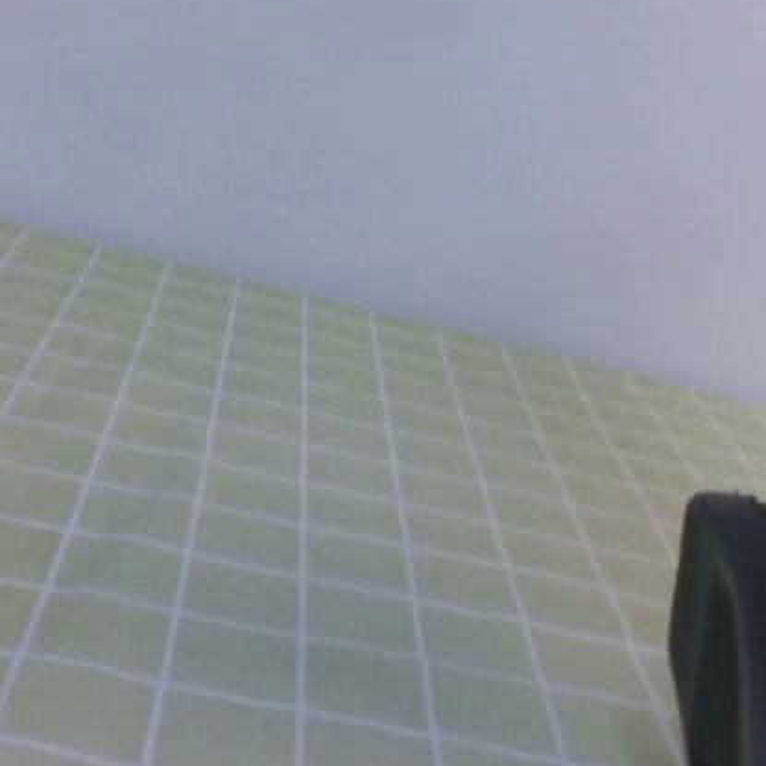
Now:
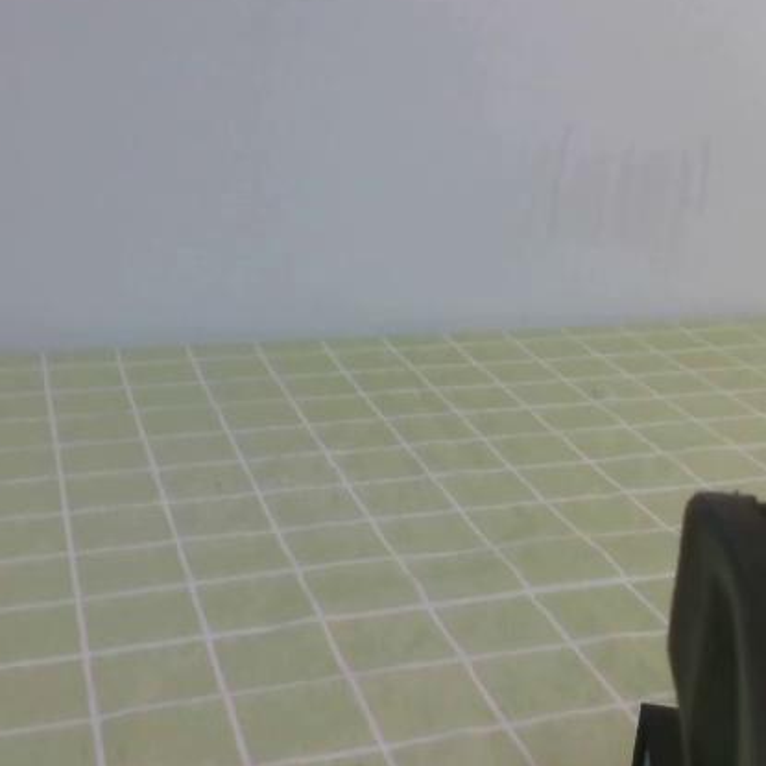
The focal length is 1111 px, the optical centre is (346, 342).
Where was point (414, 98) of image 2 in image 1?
[734, 149]
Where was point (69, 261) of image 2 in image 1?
[355, 217]
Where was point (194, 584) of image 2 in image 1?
[410, 545]
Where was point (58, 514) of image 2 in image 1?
[297, 442]
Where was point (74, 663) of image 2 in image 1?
[293, 579]
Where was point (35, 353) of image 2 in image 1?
[298, 293]
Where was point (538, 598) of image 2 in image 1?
hidden
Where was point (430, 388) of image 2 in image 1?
[667, 437]
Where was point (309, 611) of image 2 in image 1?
[514, 606]
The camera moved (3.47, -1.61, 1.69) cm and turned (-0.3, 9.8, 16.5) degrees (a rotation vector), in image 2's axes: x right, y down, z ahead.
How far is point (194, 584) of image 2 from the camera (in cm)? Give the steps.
Same point in image 1: (410, 545)
Lens distortion: small
Without the rotation = (410, 545) rotated by (0.3, -9.8, -16.5) degrees = (276, 540)
Parallax in x = 276 − 194 = 82 px
Pixels from centre = 276 − 346 = -70 px
Depth = (focal length × move right − pixels from centre × move ahead) / parallax = (1111 × 3.47 − (-70) × 1.69) / 82 = (3855.17 − (-118.3)) / 82 = 3973.47 / 82 = 48.5 cm
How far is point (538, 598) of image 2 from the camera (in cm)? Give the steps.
Same point in image 1: hidden, so can't triangulate
Depth by eye ≈ 48.3 cm
